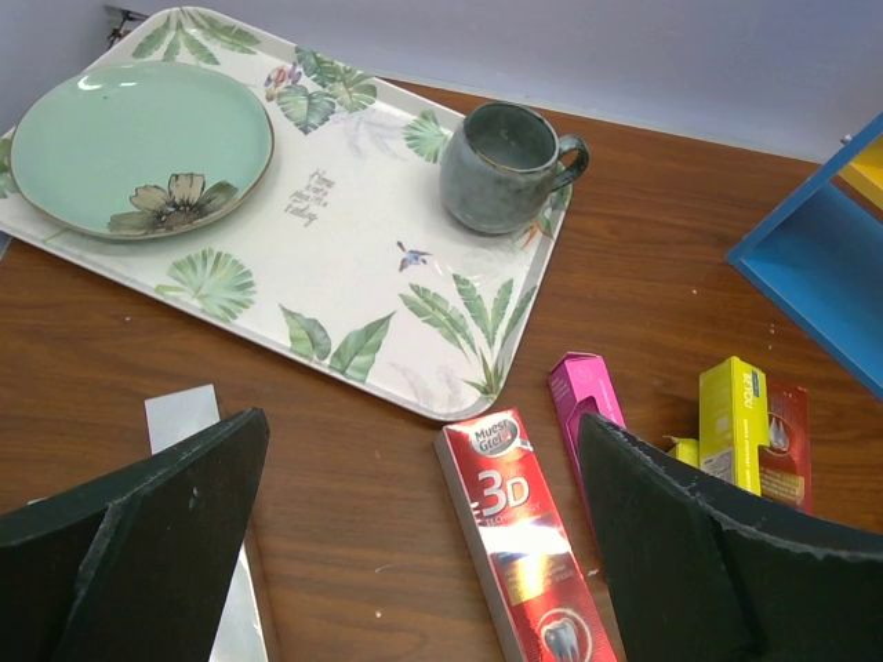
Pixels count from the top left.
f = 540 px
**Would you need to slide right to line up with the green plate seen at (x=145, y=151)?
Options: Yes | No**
No

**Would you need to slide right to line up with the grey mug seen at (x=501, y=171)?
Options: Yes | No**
Yes

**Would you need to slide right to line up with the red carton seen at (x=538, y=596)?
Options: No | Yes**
Yes

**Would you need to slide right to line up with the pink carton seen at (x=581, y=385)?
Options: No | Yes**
Yes

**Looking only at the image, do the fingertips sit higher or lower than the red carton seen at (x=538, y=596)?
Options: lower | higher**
higher

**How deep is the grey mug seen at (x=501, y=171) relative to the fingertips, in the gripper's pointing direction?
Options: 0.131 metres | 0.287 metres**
0.287 metres

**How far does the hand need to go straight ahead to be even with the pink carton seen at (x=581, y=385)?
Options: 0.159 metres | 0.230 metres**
0.159 metres

